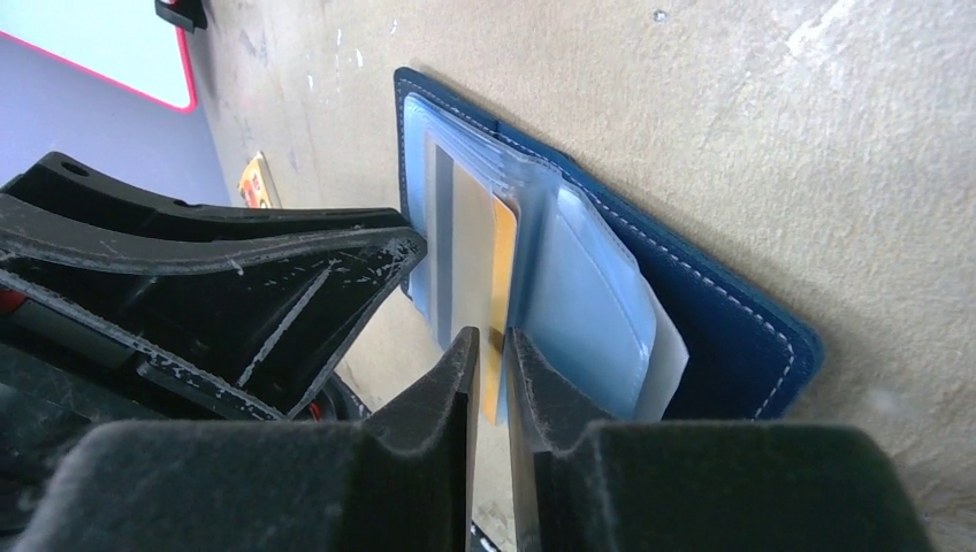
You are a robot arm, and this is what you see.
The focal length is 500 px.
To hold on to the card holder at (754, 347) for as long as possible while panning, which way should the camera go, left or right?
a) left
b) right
b) right
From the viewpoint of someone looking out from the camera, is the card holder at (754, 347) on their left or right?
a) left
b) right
b) right
